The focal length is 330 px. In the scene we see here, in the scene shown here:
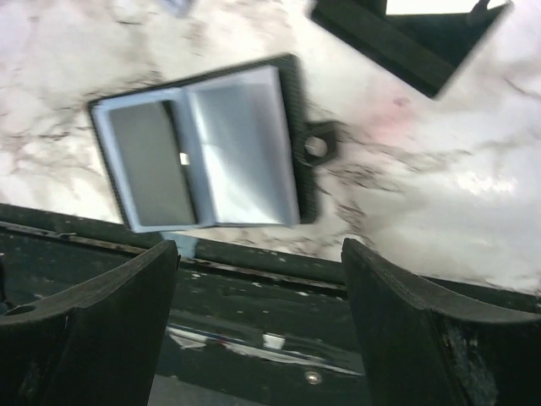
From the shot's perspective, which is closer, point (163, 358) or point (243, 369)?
point (243, 369)

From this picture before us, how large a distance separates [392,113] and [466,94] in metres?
0.038

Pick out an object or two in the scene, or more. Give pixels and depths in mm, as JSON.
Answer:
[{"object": "smaller black case", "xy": [397, 33], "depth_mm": 174}]

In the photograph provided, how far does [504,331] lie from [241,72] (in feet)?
0.636

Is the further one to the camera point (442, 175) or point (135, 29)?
point (135, 29)

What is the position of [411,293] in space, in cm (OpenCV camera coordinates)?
(3.6, 2.3, 8.5)

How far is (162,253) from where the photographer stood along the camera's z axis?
12.9 centimetres

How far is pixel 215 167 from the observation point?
0.723 feet

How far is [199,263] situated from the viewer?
0.905 ft

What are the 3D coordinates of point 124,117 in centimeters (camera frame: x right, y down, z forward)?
(-10.0, -5.9, 22.3)

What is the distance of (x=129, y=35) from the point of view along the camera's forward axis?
217 millimetres

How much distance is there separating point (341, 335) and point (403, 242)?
0.089m

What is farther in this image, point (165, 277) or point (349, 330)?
point (349, 330)

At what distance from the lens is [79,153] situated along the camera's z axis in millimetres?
261

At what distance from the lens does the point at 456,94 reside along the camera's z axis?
17.7cm

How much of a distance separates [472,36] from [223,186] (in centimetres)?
16.4

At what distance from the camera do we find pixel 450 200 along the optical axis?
0.195 m

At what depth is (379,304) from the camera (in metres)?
0.100
